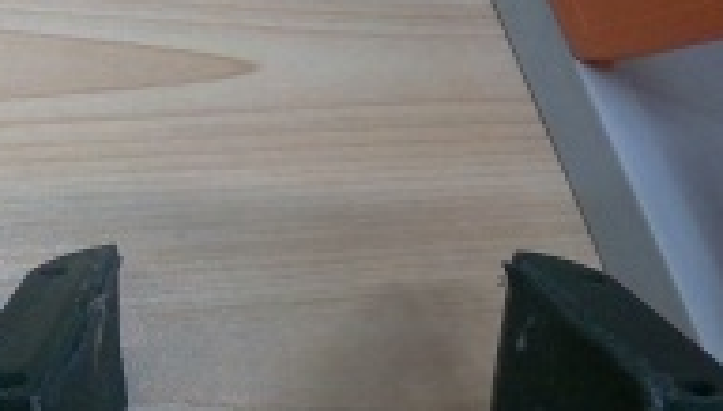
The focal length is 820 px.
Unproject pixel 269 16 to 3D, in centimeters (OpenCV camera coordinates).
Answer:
(-1.7, -3.4, 15.2)

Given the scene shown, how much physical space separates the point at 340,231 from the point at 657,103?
0.061m

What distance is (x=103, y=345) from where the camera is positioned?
0.082 metres

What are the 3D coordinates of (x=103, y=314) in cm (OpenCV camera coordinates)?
(-2.7, 1.1, 8.3)

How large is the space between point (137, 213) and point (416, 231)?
1.75 inches

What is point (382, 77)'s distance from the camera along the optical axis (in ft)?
0.498

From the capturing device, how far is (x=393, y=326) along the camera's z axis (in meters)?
0.123

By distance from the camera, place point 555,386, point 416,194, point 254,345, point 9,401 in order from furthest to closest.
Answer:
point 416,194 > point 254,345 > point 555,386 > point 9,401

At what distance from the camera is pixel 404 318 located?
0.124 meters

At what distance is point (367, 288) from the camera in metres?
0.125

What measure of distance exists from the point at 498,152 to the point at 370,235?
3.2cm

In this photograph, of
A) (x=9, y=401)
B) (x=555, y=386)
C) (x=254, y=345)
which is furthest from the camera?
(x=254, y=345)

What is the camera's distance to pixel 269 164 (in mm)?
133

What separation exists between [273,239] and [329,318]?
0.050 ft

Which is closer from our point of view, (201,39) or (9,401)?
(9,401)

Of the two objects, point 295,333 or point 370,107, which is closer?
point 295,333

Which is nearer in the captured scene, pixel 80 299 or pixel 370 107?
pixel 80 299

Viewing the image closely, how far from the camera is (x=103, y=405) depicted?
0.081 meters

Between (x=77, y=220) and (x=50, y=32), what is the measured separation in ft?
0.124

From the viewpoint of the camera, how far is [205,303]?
11.5cm

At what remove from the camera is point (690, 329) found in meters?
0.126

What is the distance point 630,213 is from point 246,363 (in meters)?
0.067

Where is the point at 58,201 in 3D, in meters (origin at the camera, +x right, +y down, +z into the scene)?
(-0.045, -0.001, 0.117)
